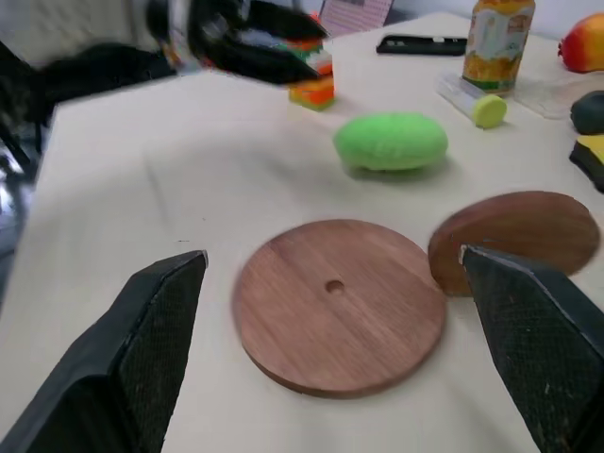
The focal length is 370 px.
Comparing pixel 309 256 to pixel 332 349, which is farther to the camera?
pixel 309 256

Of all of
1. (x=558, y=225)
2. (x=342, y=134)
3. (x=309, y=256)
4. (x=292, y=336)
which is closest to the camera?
(x=558, y=225)

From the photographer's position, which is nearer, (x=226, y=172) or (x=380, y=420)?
(x=380, y=420)

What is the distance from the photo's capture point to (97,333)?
0.063 meters

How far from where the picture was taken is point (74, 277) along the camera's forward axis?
0.981 ft

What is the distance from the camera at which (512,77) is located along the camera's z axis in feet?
1.435

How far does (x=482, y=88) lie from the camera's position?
0.449 meters

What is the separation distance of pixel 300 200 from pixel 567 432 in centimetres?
29.0

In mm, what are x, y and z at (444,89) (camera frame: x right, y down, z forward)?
(187, -175, 468)

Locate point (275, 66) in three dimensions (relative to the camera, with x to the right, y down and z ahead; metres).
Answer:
(-0.016, -0.120, 0.276)

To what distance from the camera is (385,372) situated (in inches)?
7.83

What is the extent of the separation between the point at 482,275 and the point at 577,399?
0.036 meters

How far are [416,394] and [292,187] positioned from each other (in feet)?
0.718

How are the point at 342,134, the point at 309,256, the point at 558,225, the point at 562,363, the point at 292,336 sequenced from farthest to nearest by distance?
the point at 342,134, the point at 309,256, the point at 292,336, the point at 558,225, the point at 562,363

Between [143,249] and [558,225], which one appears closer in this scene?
[558,225]

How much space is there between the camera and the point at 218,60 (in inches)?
11.41

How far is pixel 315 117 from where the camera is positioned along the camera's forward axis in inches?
18.51

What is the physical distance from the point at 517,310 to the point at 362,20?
0.941m

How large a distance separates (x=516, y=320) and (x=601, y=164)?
31.9cm

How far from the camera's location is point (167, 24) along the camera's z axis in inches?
11.18

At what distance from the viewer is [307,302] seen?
241 millimetres

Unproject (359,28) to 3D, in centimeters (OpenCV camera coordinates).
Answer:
(14.7, -46.9, 87.3)

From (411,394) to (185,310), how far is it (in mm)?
160
